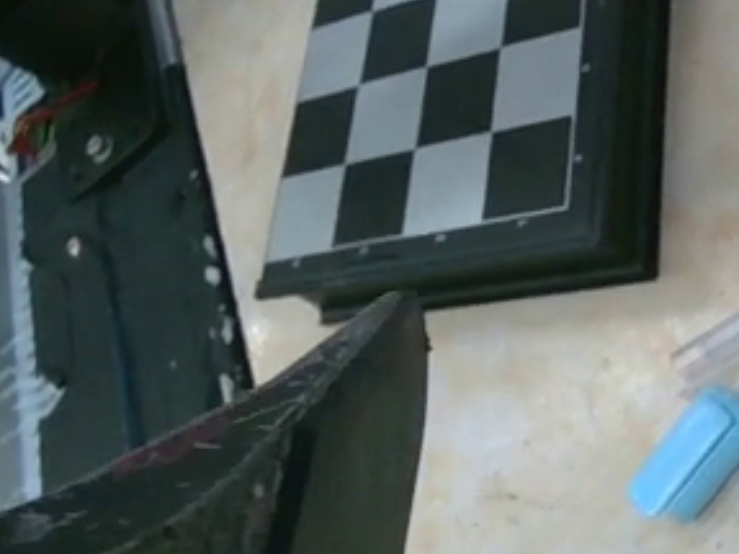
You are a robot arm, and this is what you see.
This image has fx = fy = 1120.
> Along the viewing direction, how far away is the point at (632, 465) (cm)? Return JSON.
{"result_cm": 36.7}
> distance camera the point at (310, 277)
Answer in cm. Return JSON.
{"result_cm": 44.5}
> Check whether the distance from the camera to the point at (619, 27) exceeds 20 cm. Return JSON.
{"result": true}
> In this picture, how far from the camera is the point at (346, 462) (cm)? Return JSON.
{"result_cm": 11.0}
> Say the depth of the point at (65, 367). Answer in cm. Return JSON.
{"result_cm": 58.4}
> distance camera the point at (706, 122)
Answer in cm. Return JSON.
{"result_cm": 38.8}
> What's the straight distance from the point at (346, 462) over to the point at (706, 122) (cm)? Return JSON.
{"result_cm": 31.3}
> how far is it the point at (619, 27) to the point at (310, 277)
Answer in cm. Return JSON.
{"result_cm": 15.1}
